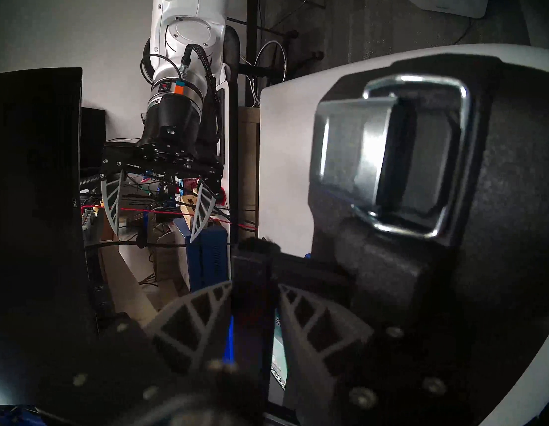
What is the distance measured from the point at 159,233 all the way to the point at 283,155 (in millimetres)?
791

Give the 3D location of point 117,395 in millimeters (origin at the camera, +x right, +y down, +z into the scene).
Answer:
(-38, 45, 48)

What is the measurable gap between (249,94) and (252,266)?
229.0 centimetres

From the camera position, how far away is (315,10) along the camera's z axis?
1419mm

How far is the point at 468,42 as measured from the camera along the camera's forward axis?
77.1 cm

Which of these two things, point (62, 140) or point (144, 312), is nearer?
point (62, 140)

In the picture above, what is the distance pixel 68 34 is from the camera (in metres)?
1.358

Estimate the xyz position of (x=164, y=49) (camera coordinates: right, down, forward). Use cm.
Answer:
(-15.8, -23.9, 31.5)

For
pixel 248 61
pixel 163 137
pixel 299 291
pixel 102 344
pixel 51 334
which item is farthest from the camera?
pixel 248 61

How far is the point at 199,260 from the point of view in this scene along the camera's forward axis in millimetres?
777

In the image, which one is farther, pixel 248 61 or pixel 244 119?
pixel 248 61

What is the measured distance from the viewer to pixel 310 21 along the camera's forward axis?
147.3cm

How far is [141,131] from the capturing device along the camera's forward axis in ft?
5.923

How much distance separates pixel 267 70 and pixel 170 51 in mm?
1487

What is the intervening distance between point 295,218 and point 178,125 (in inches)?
11.91

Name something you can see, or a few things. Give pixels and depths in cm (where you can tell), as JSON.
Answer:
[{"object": "silver latch", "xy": [387, 158]}, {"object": "black handle", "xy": [252, 281], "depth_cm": 10.1}]

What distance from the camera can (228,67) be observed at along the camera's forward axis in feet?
4.248

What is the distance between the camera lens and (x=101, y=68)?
1.561 meters
